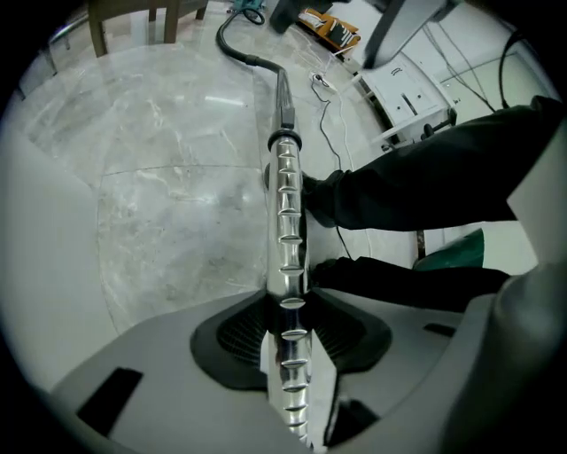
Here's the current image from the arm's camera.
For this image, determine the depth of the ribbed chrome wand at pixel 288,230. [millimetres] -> 84
